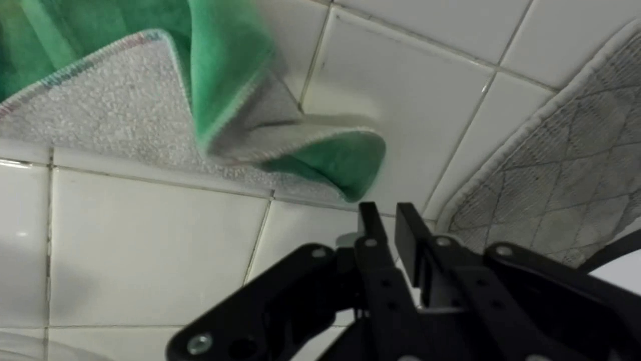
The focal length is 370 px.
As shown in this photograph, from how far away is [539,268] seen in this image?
11.0cm

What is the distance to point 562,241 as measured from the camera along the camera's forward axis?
0.31 metres

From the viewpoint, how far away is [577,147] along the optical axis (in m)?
0.26

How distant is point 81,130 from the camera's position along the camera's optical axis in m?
0.18

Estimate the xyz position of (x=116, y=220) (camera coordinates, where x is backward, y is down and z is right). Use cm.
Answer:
(-20.7, 2.1, -11.6)

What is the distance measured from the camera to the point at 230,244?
236mm

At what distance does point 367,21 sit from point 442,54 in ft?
0.17

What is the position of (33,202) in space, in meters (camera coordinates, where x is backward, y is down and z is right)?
(-0.190, 0.010, -0.150)

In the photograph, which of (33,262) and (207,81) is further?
(33,262)

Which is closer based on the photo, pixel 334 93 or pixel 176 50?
pixel 176 50

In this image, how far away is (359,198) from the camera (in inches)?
9.32

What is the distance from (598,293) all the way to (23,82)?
0.22 meters

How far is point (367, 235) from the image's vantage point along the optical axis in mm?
135

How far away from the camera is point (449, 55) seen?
0.21 metres

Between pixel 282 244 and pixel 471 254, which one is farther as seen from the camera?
pixel 282 244

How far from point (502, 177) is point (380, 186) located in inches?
3.44

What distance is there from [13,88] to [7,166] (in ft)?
0.14
